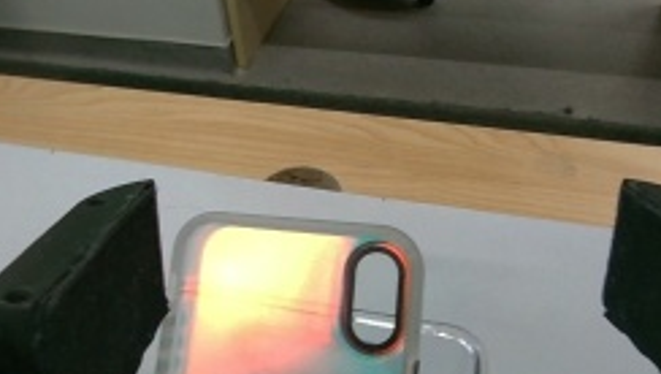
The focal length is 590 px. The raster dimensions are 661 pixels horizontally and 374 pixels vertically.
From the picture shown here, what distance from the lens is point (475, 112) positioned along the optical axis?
1.377 meters

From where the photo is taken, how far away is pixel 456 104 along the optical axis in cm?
140.3

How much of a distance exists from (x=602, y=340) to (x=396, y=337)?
12.4 cm

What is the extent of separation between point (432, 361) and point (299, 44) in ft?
4.868

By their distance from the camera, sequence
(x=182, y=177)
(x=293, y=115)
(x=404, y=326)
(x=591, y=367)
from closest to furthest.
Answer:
(x=404, y=326)
(x=591, y=367)
(x=182, y=177)
(x=293, y=115)

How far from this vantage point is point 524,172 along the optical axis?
34.7cm

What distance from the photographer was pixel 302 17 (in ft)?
5.743

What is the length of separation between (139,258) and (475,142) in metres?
0.303

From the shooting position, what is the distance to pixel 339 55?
1582 millimetres

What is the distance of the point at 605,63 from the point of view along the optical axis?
1.497 metres

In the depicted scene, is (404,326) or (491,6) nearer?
(404,326)

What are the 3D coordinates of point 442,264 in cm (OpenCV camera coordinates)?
(5.3, 3.6, 27.6)

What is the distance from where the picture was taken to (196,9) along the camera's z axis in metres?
1.455

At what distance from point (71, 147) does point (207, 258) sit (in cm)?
25.7

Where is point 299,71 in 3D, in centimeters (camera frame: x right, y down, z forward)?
(-8.0, -30.2, 154.0)

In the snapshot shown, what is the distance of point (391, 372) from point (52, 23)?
1.688 metres

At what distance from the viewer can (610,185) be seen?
1.101 ft

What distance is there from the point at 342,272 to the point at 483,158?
0.697ft

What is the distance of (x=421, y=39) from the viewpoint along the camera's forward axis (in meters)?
1.624

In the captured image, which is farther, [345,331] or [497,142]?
[497,142]

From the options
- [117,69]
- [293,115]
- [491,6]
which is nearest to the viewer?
[293,115]

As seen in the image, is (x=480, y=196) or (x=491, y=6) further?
(x=491, y=6)

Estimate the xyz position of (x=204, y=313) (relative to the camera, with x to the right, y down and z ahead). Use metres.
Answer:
(-0.036, 0.036, 0.171)
